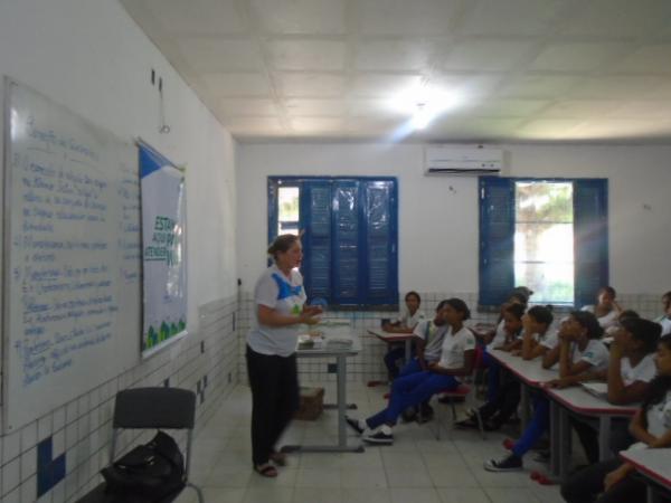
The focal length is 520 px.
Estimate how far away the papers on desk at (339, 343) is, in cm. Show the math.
Edges: (326, 343), (353, 345)
Real size ≈ 19.9 cm
Apparent size = √((353 - 326)² + (345 - 343)²) = 27 px
Depth = focal length · real size / apparent size = 520 · 19.9 / 27 = 383.3 cm
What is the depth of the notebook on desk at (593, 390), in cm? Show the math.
Edges: (581, 386), (608, 391)
Real size ≈ 15.5 cm
Apparent size = √((608 - 581)² + (391 - 386)²) = 27 px
Depth = focal length · real size / apparent size = 520 · 15.5 / 27 = 298.5 cm
